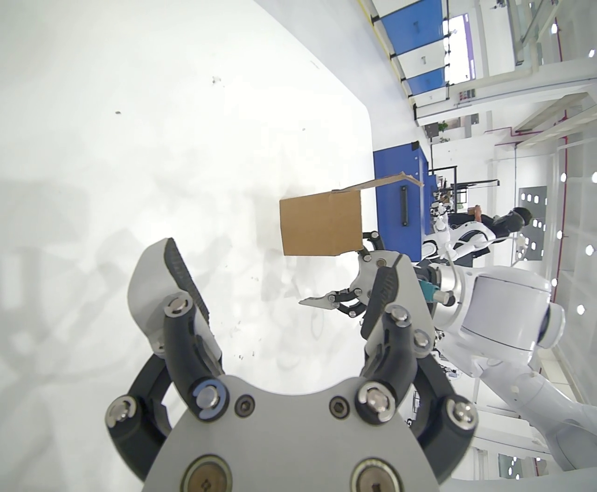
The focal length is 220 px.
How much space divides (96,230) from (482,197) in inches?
285.26

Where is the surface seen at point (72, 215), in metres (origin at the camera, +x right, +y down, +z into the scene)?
(-0.140, -0.024, 0.135)

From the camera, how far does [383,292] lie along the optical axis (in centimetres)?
9.8

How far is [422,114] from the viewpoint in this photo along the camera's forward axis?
521.2cm

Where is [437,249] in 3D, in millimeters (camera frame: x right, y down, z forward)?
(1540, -25, 2300)

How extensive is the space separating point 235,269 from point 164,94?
17.4cm

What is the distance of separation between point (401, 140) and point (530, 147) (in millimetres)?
3389

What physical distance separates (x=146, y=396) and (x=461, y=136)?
25.938ft

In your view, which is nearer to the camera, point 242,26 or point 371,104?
point 242,26

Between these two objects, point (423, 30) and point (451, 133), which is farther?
point (451, 133)

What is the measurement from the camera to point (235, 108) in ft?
0.808

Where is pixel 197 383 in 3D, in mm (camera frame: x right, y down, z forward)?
(-28, 39, 65)

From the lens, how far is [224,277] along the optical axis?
234 millimetres

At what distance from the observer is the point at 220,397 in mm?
59

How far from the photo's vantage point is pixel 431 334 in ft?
0.269

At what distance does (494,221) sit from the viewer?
2.056 metres

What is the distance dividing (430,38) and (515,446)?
8217 millimetres

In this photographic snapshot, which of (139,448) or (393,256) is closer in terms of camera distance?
(139,448)

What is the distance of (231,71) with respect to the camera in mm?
241

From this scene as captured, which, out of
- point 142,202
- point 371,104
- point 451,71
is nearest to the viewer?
point 142,202

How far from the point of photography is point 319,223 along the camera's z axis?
0.931 feet

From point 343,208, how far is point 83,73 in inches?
9.92

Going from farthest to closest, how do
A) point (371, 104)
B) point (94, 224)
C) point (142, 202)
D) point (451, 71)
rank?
point (451, 71) → point (371, 104) → point (142, 202) → point (94, 224)
